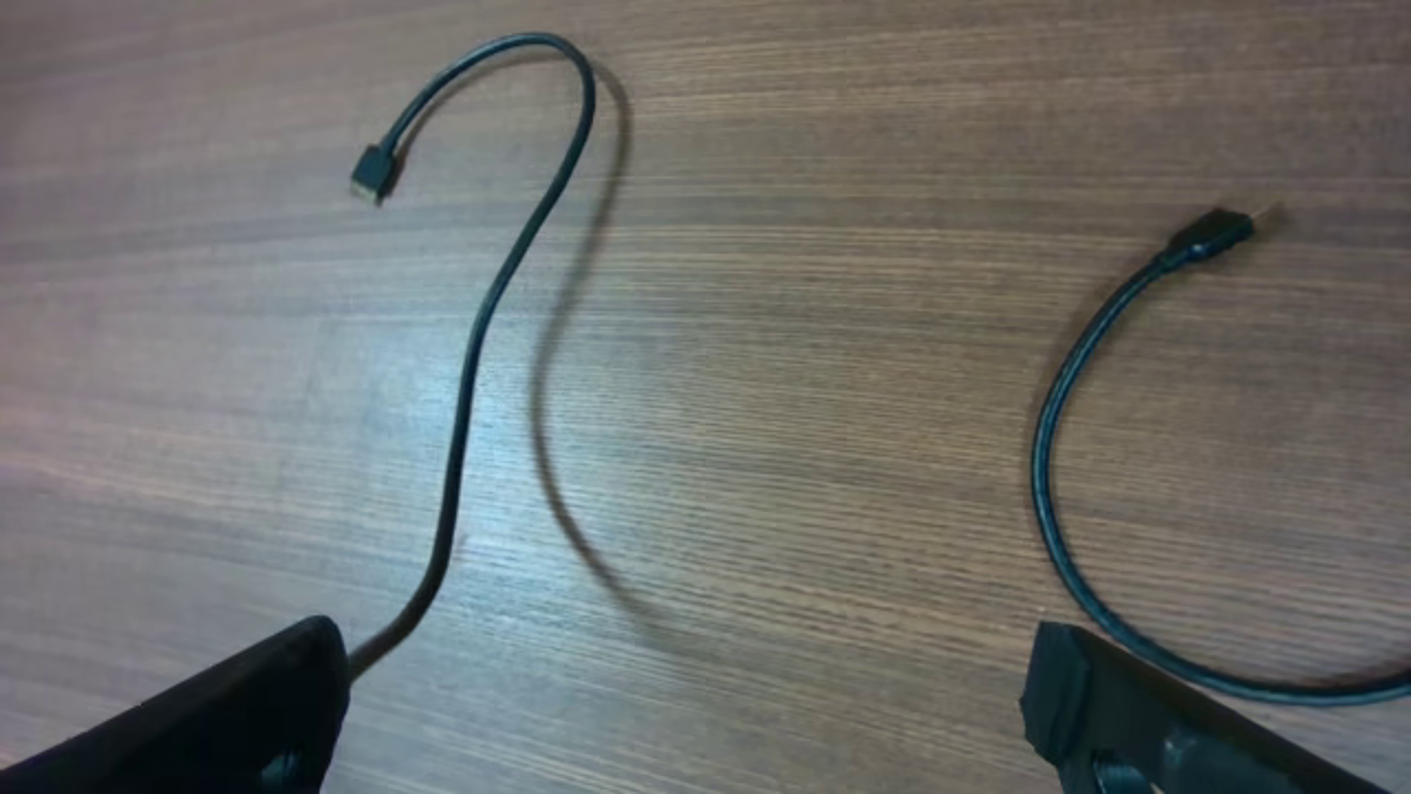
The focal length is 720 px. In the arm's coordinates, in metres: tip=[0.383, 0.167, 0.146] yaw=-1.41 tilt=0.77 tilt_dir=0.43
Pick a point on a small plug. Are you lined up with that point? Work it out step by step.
Small plug: pixel (375, 175)
Going straight down, the gripper lands at: (817, 639)
Offset right in the image ~ -0.209 m
Offset up in the image ~ 0.217 m
Image right, in the arm's axes = (cos(yaw), sin(yaw)) = (cos(-1.41), sin(-1.41)) = (0.160, -0.987)
Image up, in the arm's axes = (-sin(yaw), cos(yaw)) = (0.987, 0.160)
Move = offset right * image right + offset up * image up = -0.209 * (0.160, -0.987) + 0.217 * (0.987, 0.160) = (0.181, 0.241) m
Target = tip + move = (0.383, 0.167) + (0.181, 0.241) = (0.564, 0.408) m
Distance to move = sqrt(0.181**2 + 0.241**2) = 0.301 m
Lined up (within 0.02 m)? 0.301 >= 0.02, so no
